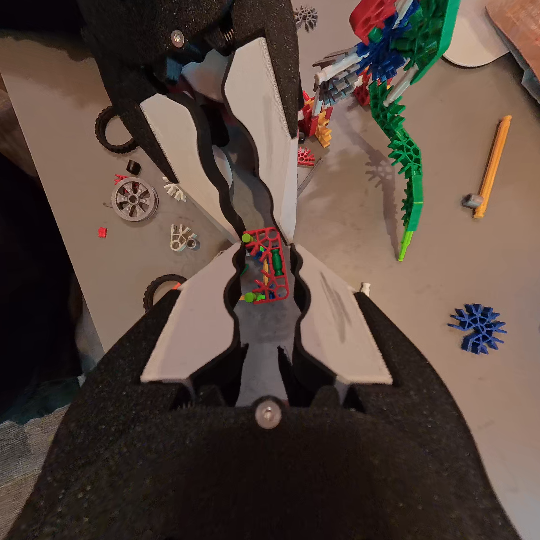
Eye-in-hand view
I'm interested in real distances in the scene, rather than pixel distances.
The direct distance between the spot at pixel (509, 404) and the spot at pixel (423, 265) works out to 122 millimetres.
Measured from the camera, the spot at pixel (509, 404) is 174 millimetres away.
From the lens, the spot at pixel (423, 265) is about 186 millimetres away.
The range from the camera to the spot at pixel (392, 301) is 186 millimetres.
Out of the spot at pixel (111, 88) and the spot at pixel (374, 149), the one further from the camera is the spot at pixel (374, 149).
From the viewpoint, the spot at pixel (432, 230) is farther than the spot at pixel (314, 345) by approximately 115 millimetres.
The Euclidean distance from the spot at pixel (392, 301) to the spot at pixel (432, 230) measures 67 millimetres.
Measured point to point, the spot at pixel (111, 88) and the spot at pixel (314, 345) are 154 millimetres apart.
